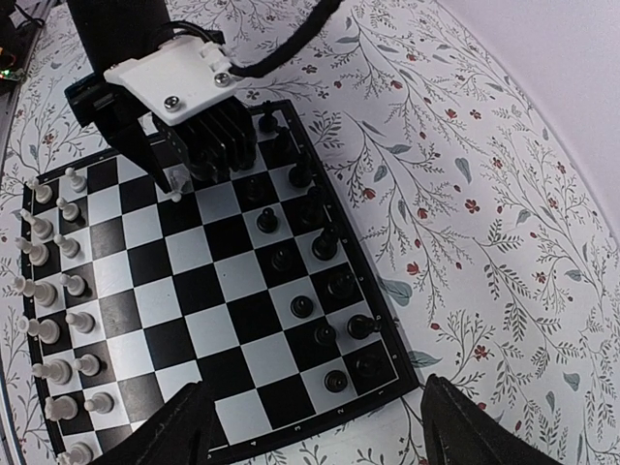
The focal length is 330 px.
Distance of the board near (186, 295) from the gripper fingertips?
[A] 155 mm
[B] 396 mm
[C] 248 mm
[A]
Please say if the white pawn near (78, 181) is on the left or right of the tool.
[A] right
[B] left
[B]
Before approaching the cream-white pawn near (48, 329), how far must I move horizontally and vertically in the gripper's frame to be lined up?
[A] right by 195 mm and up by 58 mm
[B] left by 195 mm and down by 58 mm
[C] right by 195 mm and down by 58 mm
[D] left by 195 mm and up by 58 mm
[B]
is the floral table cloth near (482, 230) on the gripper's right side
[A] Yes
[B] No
[A]
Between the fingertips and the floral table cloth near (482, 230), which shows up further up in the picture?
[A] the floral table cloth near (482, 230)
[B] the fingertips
[A]
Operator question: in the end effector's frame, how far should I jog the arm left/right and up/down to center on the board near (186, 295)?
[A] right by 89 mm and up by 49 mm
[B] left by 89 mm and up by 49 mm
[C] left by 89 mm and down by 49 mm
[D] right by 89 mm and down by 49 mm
[C]
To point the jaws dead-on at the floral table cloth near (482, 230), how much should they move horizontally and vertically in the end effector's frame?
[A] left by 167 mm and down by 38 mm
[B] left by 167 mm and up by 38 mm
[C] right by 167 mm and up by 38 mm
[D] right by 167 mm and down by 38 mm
[D]
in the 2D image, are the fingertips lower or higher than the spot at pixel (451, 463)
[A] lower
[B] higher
[B]
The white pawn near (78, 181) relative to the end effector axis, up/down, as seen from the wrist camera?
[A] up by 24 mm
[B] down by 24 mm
[A]
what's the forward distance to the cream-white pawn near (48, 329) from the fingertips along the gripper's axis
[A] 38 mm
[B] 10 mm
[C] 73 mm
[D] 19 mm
[C]
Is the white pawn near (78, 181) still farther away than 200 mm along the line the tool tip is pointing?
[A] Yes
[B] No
[B]
